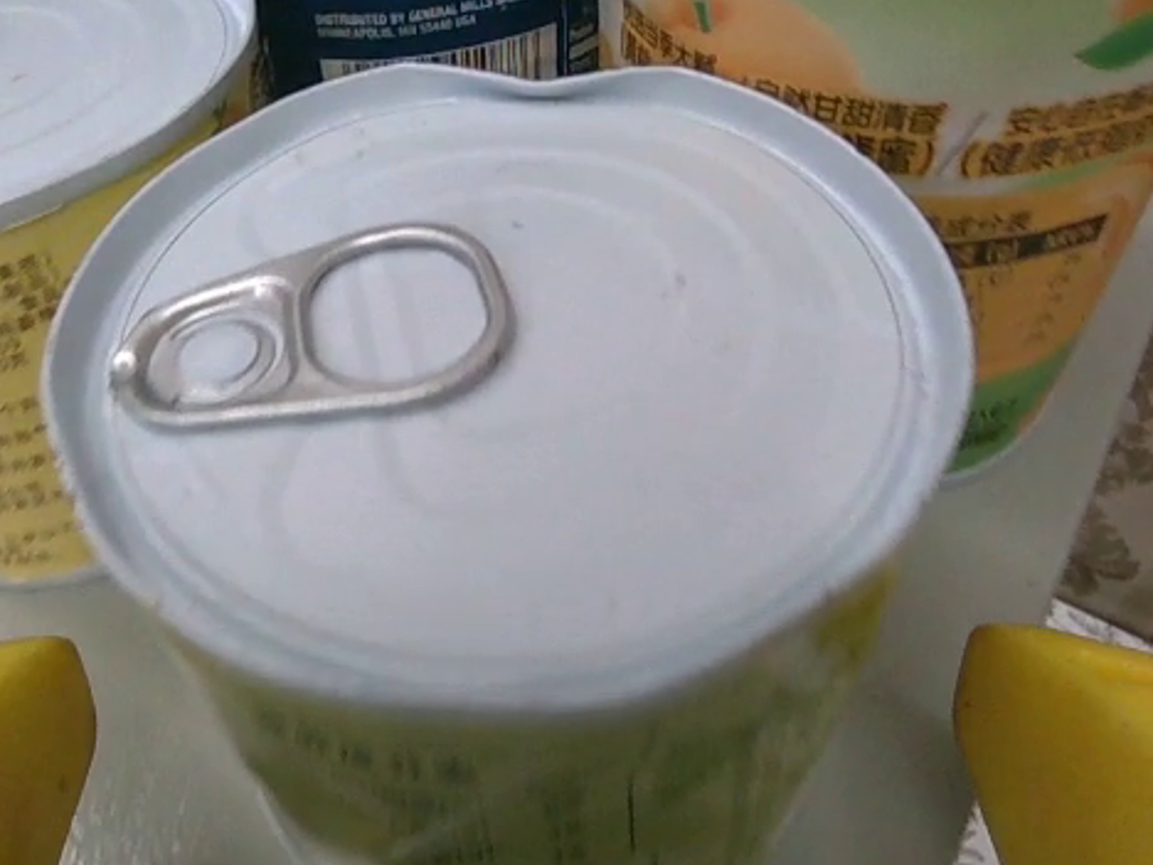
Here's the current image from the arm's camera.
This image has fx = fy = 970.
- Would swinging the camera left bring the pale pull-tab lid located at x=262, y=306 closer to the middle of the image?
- Yes
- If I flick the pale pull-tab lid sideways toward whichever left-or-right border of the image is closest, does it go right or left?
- Left
